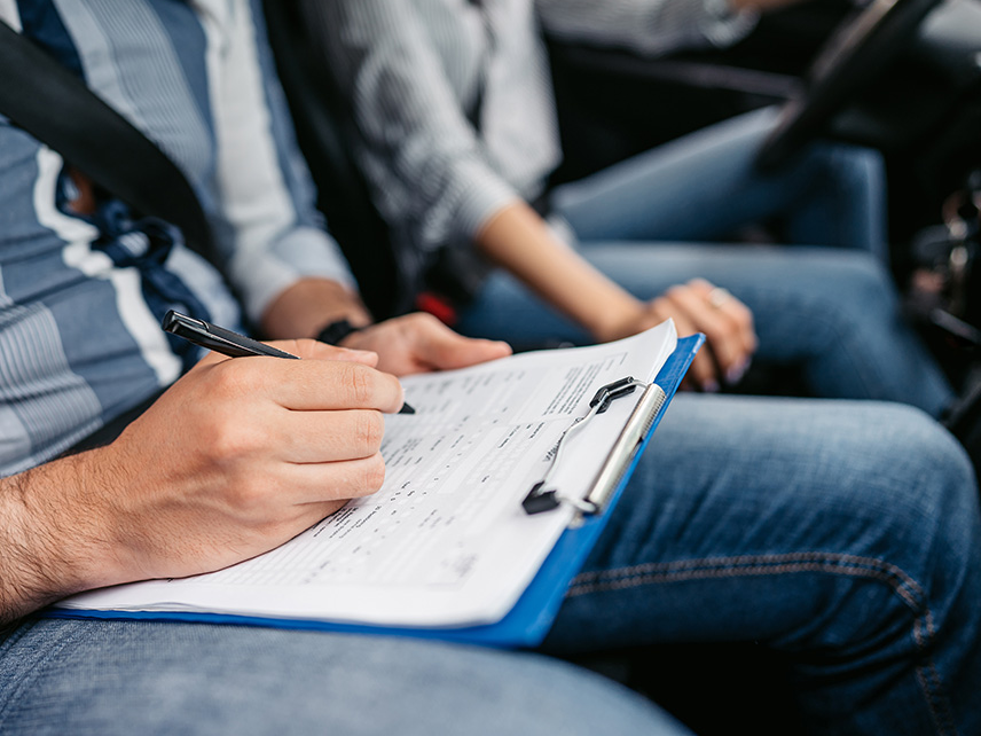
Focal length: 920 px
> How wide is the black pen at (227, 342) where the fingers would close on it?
12 millimetres
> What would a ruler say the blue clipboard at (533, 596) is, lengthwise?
293 millimetres
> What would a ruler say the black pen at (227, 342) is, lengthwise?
133 millimetres
